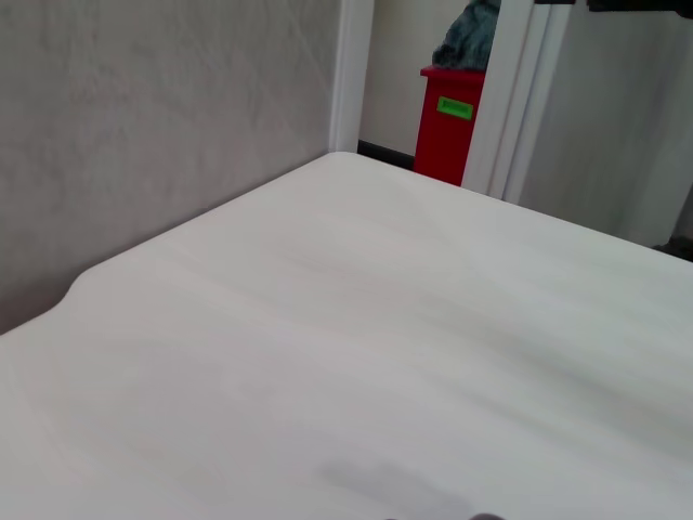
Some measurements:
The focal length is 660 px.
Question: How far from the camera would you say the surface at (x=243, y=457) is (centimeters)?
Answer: 39.1 centimeters.

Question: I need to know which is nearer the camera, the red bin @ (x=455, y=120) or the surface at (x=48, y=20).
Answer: Going with the surface at (x=48, y=20).

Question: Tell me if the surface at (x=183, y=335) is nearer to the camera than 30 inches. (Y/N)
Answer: Y.

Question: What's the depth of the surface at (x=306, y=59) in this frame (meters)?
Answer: Approximately 0.718 meters.

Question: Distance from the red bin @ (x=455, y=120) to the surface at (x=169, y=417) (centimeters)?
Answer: My estimate is 149.2 centimeters.

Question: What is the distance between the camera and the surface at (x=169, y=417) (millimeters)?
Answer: The camera is 411 millimeters from the surface at (x=169, y=417).

